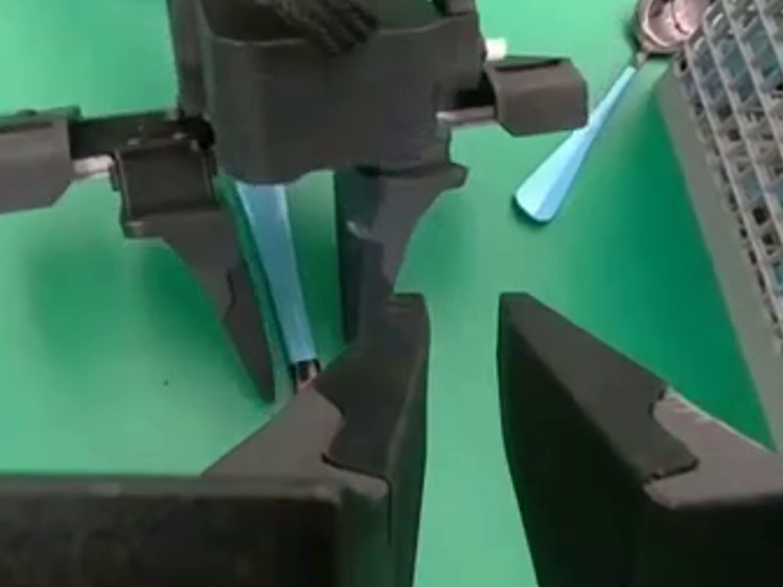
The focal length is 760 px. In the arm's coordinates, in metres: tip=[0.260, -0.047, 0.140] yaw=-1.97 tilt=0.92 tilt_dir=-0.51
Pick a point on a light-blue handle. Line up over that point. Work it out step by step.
Light-blue handle: pixel (544, 187)
Spot straight below the gripper: (352, 496)
Error right in the picture ≈ 0.074 m
Error up in the picture ≈ 0.119 m
Picture right, in the arm's axes = (cos(yaw), sin(yaw)) = (cos(-1.97), sin(-1.97)) = (-0.389, -0.921)
Picture up, in the arm's axes = (-sin(yaw), cos(yaw)) = (0.921, -0.389)
Move = error right · picture right + error up · picture up = 0.074 · (-0.389, -0.921) + 0.119 · (0.921, -0.389) = (0.081, -0.114) m
Target = tip + move = (0.260, -0.047) + (0.081, -0.114) = (0.341, -0.161) m
Length of the move = √(0.081² + (-0.114)²) = 0.140 m
Lined up to begin with (within 0.02 m)? 0.140 ≥ 0.02, so no
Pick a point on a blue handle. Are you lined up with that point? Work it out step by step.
Blue handle: pixel (271, 203)
Spot straight below the gripper: (352, 496)
Error right in the picture ≈ -0.034 m
Error up in the picture ≈ 0.099 m
Picture right, in the arm's axes = (cos(yaw), sin(yaw)) = (cos(-1.97), sin(-1.97)) = (-0.389, -0.921)
Picture up, in the arm's axes = (-sin(yaw), cos(yaw)) = (0.921, -0.389)
Move = error right · picture right + error up · picture up = -0.034 · (-0.389, -0.921) + 0.099 · (0.921, -0.389) = (0.104, -0.007) m
Target = tip + move = (0.260, -0.047) + (0.104, -0.007) = (0.364, -0.054) m
Length of the move = √(0.104² + (-0.007)²) = 0.104 m
Lined up (within 0.02 m)? 0.104 ≥ 0.02, so no
